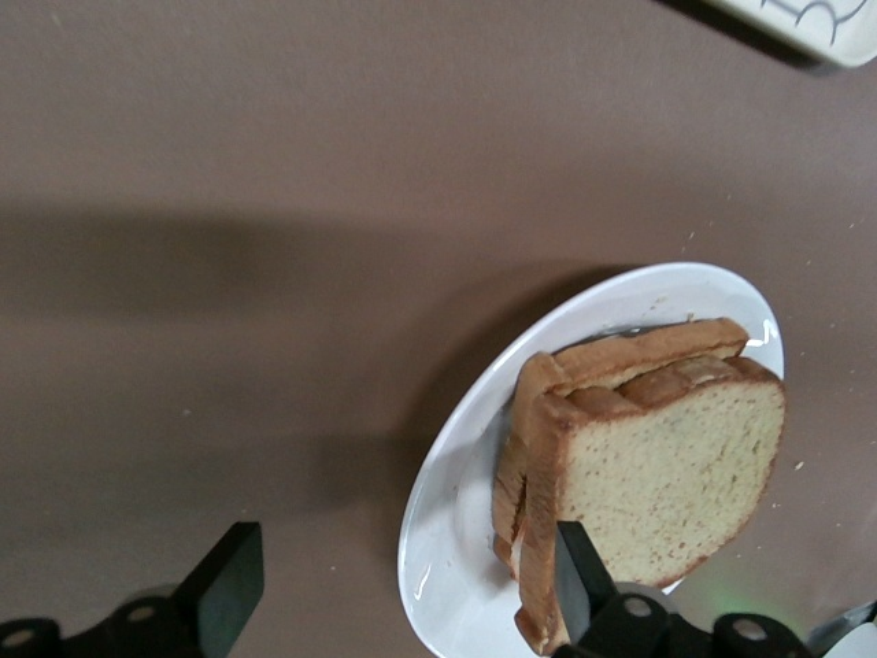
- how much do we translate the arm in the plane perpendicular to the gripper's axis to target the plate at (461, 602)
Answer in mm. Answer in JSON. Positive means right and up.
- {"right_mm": 19, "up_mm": -71}
